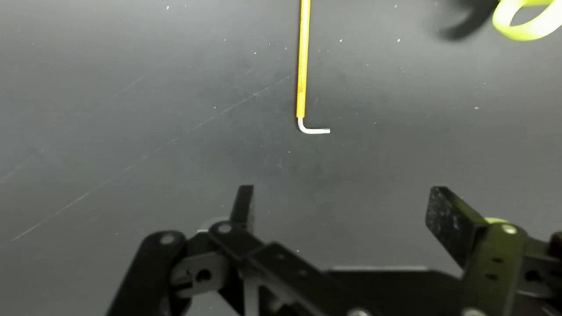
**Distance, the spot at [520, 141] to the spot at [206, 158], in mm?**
I'd say 343 millimetres.

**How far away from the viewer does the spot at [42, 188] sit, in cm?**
That's 33.7 centimetres.

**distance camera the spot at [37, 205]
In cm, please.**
34.3 centimetres or so.

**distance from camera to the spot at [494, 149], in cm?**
Estimated at 35.7 centimetres.

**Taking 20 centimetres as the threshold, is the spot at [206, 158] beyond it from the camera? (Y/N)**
Y

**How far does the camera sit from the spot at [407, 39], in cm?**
Roughly 31.0 centimetres from the viewpoint.

